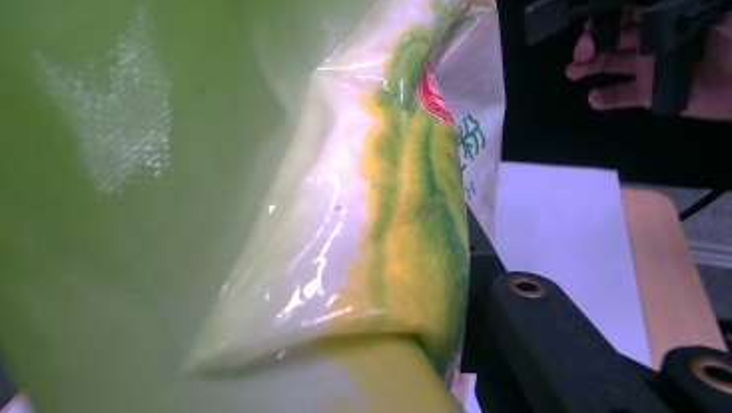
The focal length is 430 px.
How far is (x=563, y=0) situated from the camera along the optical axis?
299mm

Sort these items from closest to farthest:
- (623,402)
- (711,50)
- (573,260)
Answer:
(623,402) → (711,50) → (573,260)

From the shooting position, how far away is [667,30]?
0.23 metres

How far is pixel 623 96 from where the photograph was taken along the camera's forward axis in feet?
1.20

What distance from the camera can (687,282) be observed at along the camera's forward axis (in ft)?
1.42

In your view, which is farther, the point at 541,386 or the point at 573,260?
the point at 573,260

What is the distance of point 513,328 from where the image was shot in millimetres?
63

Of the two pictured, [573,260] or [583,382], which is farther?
[573,260]

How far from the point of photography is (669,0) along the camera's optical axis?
9.19 inches

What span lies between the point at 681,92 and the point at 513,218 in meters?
0.22

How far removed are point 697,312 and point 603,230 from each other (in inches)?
4.38

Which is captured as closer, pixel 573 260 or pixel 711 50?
pixel 711 50

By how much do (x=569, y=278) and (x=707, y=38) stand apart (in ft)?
0.74

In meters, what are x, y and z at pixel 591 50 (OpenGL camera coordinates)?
(0.175, 0.121, -0.337)

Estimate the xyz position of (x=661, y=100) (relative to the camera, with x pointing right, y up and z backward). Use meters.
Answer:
(0.217, 0.078, -0.321)

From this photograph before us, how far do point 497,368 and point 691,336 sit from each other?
0.42 m

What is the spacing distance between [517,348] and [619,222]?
0.49 m

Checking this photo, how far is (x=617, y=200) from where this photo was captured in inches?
20.14

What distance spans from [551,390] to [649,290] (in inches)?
17.97

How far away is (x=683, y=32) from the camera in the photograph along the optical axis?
0.24m

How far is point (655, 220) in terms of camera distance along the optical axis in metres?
0.51

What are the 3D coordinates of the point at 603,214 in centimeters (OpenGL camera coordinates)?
(27.0, -0.9, -49.5)

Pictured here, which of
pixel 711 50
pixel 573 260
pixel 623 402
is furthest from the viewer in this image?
pixel 573 260
